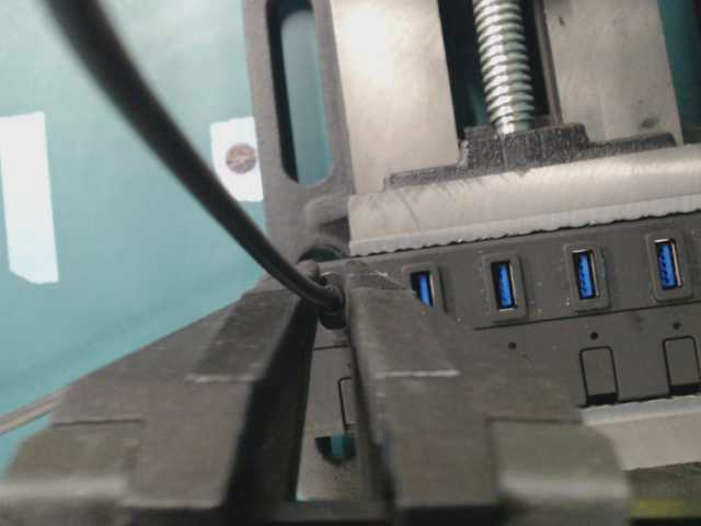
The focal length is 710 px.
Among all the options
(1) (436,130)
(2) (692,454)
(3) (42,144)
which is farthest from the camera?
(3) (42,144)

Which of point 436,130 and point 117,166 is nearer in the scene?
point 436,130

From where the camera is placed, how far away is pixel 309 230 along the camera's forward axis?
9.23 inches

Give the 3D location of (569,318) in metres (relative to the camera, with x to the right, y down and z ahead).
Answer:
(0.057, 0.012, 0.182)

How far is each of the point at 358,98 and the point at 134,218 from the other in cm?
9.3

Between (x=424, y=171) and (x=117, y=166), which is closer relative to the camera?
(x=424, y=171)

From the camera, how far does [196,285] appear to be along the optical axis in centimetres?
24.9

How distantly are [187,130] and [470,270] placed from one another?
0.403 ft

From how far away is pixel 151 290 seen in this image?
9.84 inches

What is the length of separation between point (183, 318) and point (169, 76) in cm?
8.7

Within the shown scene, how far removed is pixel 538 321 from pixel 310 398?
6.2 cm

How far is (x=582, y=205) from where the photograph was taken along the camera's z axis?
185 mm

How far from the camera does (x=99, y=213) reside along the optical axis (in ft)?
0.83

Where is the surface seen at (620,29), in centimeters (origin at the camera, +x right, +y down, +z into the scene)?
(8.2, -7.3, 21.3)

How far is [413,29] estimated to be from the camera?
218 mm

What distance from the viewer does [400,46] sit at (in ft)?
0.72

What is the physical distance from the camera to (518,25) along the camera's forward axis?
203 mm

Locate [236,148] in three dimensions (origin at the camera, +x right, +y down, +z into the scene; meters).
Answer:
(-0.039, -0.044, 0.251)

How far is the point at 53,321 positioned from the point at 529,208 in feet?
0.56

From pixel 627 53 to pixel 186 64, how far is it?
148mm

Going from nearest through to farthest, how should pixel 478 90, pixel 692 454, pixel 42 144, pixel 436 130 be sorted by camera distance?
1. pixel 692 454
2. pixel 436 130
3. pixel 478 90
4. pixel 42 144

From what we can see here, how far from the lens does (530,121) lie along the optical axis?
200mm

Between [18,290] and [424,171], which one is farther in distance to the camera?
[18,290]
